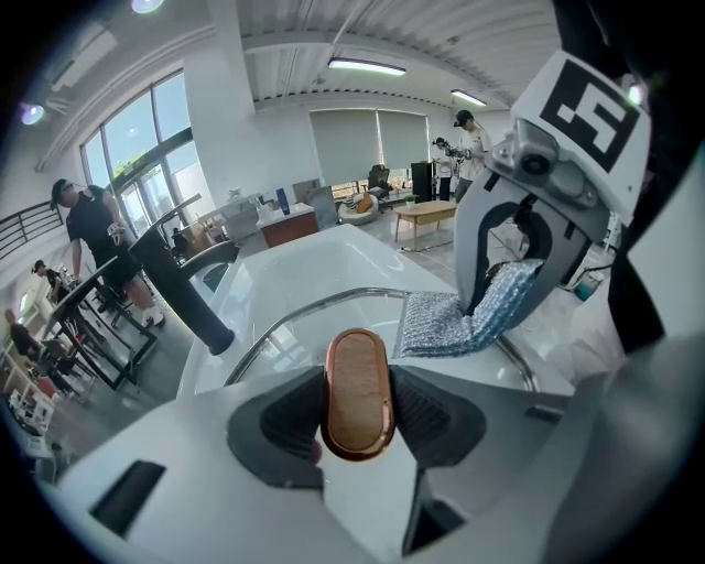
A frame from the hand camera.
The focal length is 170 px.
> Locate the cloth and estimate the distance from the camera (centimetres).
(464,321), 11 cm
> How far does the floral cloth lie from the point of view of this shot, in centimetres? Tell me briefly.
No floral cloth in view, so I can't say.
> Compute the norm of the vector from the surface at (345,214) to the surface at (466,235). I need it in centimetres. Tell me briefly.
They're about 358 cm apart.
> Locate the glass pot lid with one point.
I can't answer that: there isn't a glass pot lid in the photo.
